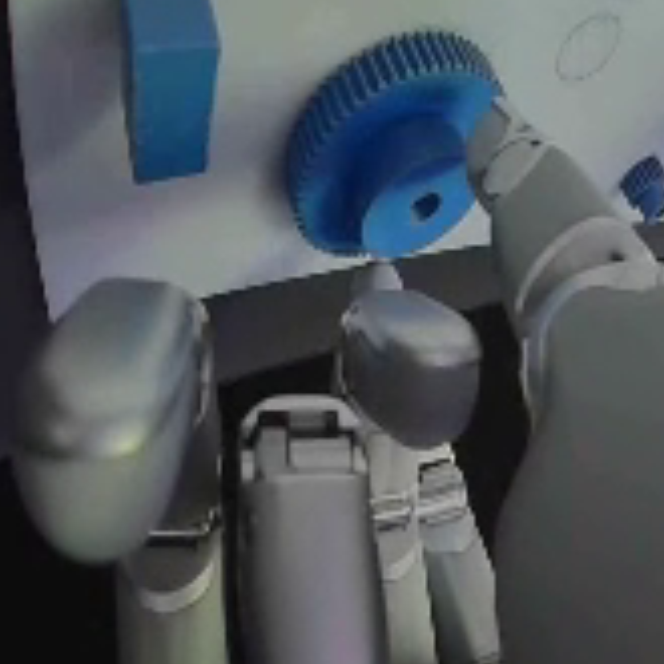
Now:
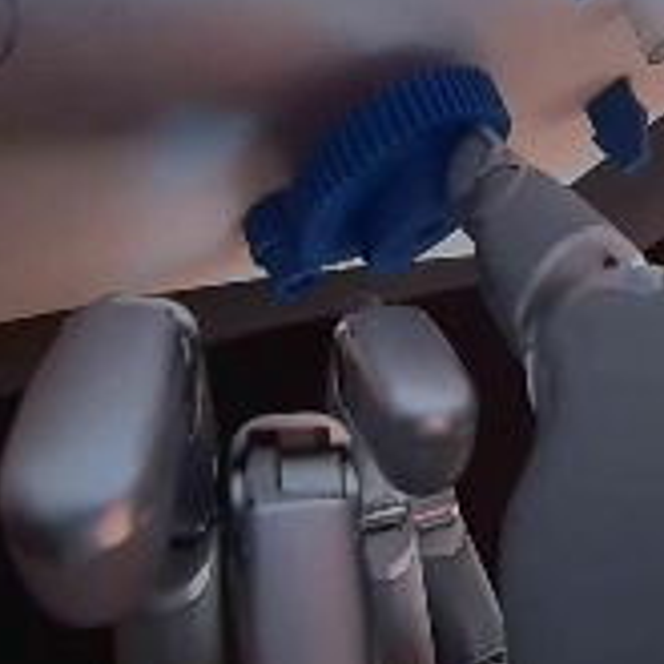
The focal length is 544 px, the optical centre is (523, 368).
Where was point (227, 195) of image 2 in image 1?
[627, 156]
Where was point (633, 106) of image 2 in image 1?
out of view
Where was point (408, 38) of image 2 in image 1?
out of view
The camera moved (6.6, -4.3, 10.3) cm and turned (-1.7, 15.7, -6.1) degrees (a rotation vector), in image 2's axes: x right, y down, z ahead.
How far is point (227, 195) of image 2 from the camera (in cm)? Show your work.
Same point in image 1: (627, 156)
Lens distortion: too large to triangulate
Estimated depth ≈ 12.4 cm
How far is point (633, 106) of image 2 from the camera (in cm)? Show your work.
Same point in image 1: out of view, so can't triangulate
Estimated depth ≈ 18.0 cm
